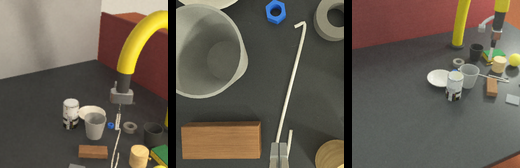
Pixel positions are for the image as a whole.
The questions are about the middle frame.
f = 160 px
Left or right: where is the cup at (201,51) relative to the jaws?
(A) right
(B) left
B
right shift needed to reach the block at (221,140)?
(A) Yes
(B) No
B
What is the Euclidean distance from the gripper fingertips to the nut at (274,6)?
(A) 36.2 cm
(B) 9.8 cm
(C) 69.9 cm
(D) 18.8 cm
D
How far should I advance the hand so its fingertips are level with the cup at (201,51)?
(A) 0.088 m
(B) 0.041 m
A
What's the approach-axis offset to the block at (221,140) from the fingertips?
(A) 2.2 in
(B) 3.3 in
B
